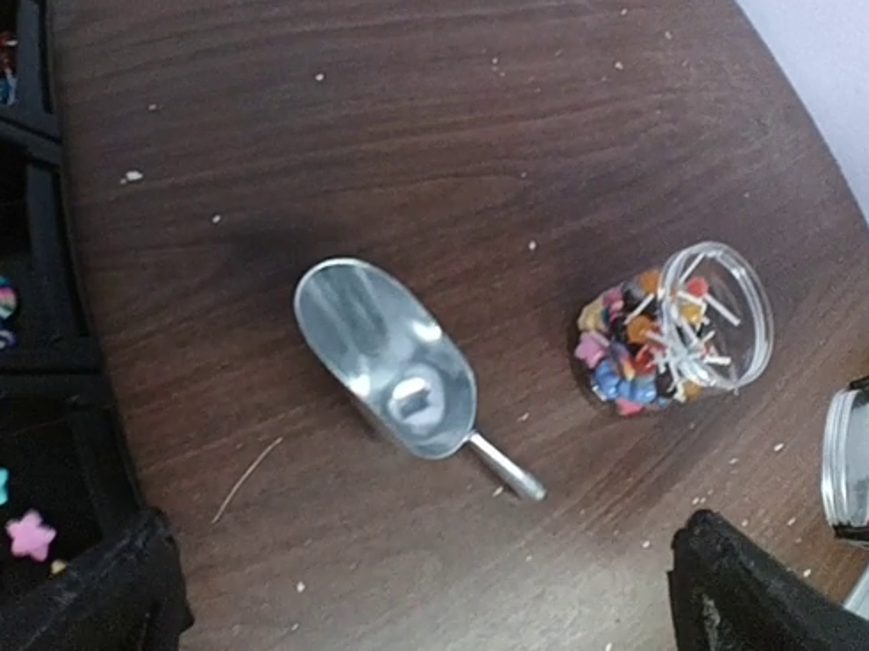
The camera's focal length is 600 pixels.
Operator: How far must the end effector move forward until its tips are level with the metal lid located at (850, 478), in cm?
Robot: 11.7cm
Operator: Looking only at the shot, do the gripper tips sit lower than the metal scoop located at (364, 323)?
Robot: yes
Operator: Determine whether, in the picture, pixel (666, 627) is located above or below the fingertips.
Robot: below
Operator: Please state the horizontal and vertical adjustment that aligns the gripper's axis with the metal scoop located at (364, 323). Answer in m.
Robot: left: 0.029m; down: 0.062m
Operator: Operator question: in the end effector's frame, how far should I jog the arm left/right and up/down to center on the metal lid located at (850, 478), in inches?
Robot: right: 9.2in; down: 5.3in
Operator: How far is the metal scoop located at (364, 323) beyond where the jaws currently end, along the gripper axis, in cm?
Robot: 17.5cm
